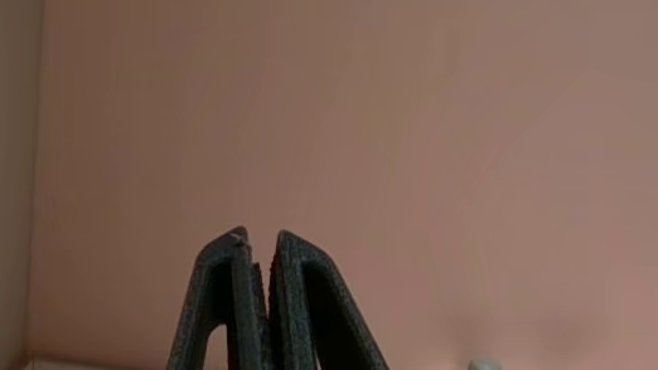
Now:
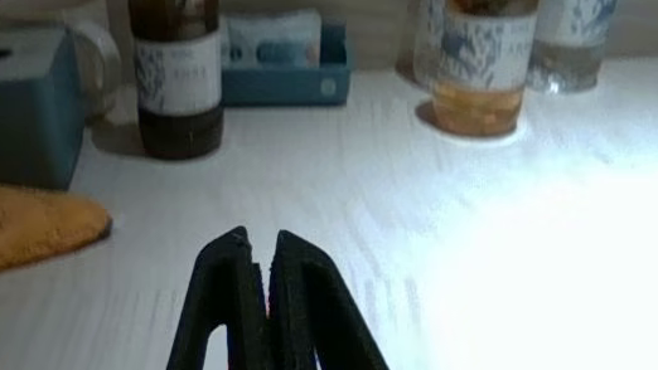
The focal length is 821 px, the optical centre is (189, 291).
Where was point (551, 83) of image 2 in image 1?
out of view
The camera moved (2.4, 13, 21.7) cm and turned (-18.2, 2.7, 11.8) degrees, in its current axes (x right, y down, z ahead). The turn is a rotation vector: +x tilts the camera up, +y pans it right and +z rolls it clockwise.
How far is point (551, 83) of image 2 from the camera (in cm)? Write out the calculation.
Same point in image 1: out of view, so can't triangulate
Estimated depth ≈ 67.5 cm
